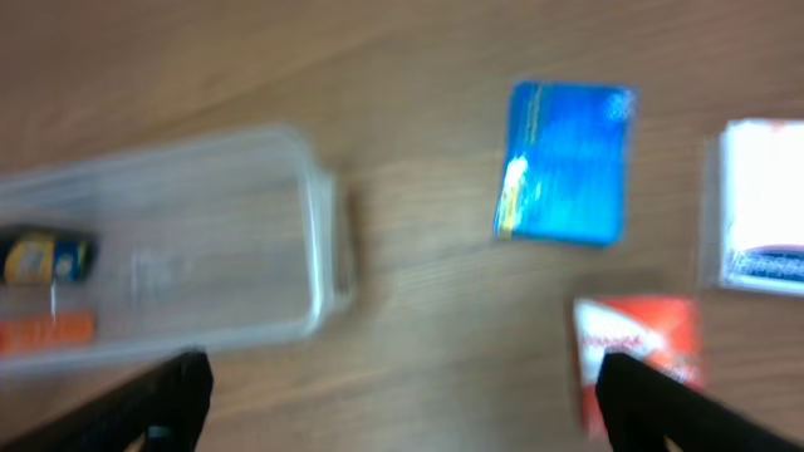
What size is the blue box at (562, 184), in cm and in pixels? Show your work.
True span ≈ 11.4 cm
Endpoints: (557, 239), (572, 84)
Span in pixels = √((572 − 557)² + (239 − 84)²) = 156 px
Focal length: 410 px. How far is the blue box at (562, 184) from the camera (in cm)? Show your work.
Depth = focal length × true span ÷ span in pixels = 410 × 11.4 ÷ 156 = 30.0 cm
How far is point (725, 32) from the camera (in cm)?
30.8
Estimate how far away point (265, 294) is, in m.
0.35
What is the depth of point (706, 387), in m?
0.28
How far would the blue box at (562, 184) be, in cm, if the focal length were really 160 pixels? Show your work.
Depth = focal length × true span ÷ span in pixels = 160 × 11.4 ÷ 156 = 11.7 cm
